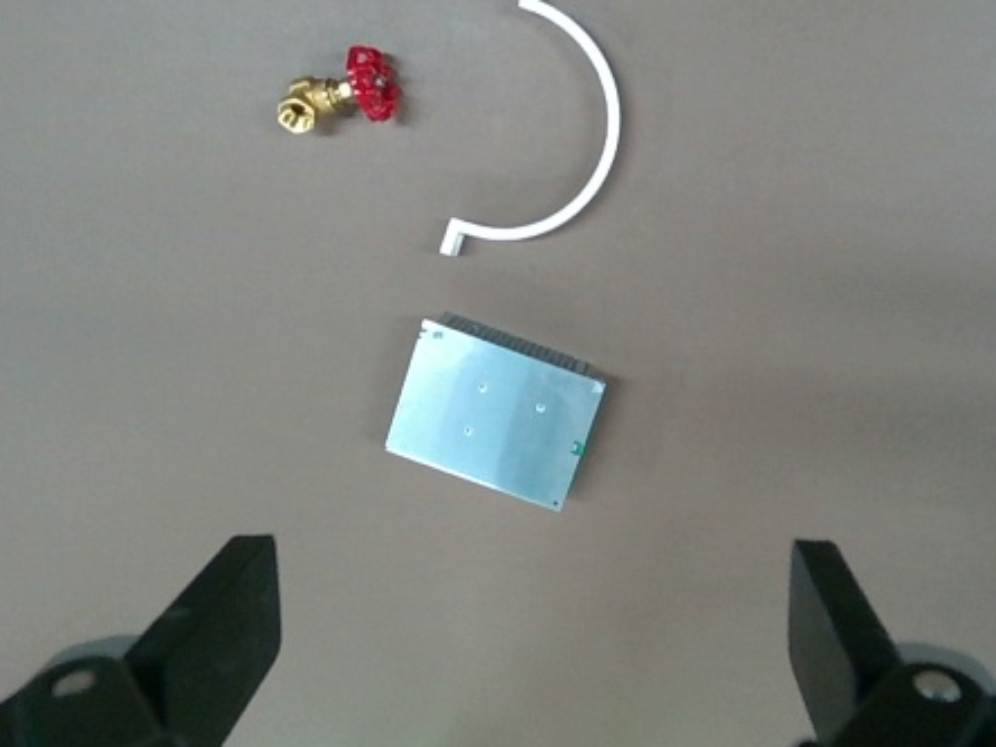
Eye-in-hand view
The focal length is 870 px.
**Question:** By how much, and which way, is the white curved bracket at [458, 227] off to the side of the gripper? (in centimeters) Use signs: + is right.
**Answer:** -7.9

**Question:** wrist cam: the white curved bracket at [458, 227] above or below the jaws' center line, how far
(in centimeters) Positive means up.
**Answer:** +4.5

**Question:** Compute the distance along the gripper's forward axis from the finger tips to the white curved bracket at [458, 227]. (in centimeters)
**Answer:** 43.5

